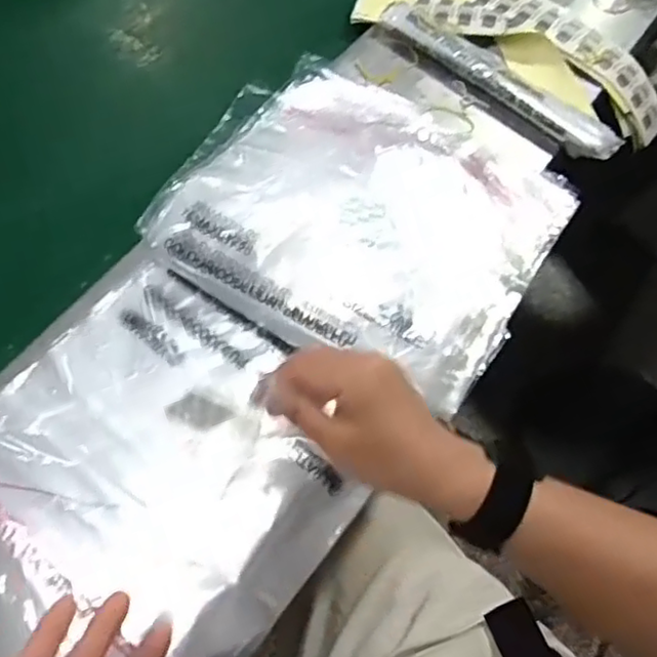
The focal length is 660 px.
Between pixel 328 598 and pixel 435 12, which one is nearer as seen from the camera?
pixel 328 598

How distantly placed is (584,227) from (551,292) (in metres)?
0.16

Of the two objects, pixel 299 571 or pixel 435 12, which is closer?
pixel 299 571

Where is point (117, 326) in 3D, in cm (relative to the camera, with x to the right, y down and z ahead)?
(-16.7, -0.2, 51.7)

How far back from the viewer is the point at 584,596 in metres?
0.38

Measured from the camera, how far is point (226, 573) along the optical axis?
0.44 metres

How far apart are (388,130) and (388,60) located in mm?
162

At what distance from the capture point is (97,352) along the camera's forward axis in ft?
1.66

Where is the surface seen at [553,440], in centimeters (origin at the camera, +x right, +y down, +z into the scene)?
(45.4, 22.5, 138.0)

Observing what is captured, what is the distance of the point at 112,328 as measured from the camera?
51.6 cm

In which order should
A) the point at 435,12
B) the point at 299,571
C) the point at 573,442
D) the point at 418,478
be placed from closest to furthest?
the point at 418,478
the point at 299,571
the point at 435,12
the point at 573,442

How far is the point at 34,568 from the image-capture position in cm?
43.2

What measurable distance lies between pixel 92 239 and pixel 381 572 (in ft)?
1.24

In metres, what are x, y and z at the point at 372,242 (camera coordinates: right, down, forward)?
(0.033, -0.066, 0.505)

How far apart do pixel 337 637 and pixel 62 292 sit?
1.209ft

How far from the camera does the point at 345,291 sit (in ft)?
1.64

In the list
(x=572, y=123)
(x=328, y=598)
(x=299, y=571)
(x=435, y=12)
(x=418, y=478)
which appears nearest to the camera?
(x=418, y=478)

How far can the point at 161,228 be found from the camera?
1.740 ft

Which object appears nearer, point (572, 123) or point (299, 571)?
point (299, 571)

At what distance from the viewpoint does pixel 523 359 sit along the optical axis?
139.0cm

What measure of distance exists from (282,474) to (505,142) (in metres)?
0.38

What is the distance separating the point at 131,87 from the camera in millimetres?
693

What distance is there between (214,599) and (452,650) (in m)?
0.18
